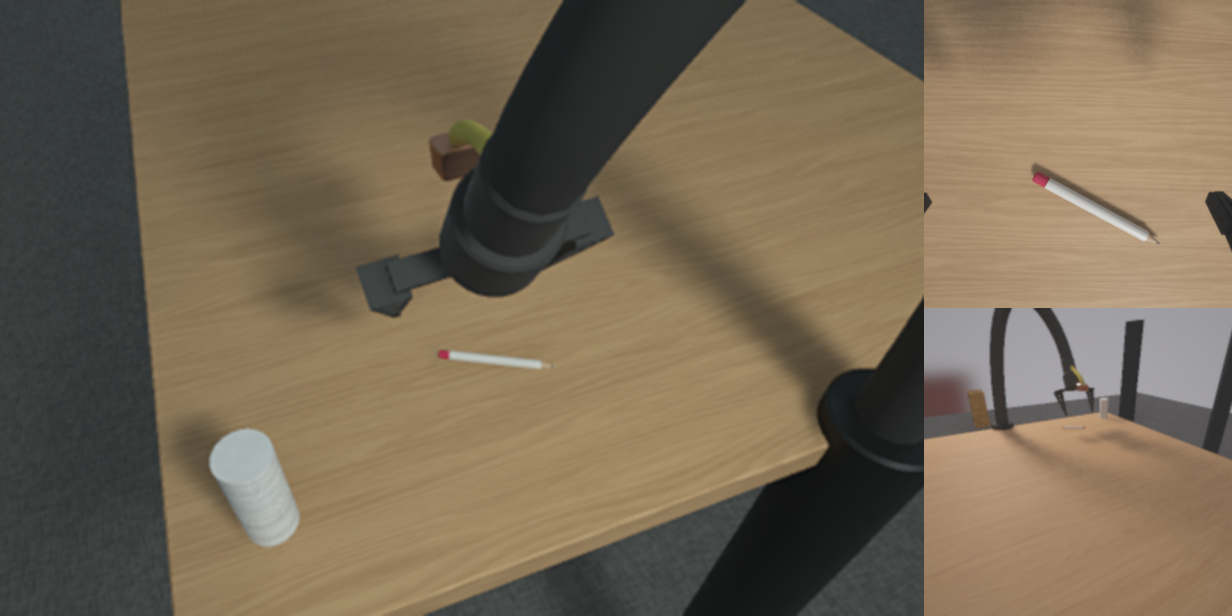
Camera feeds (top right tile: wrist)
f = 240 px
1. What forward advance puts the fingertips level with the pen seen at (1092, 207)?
37 millimetres
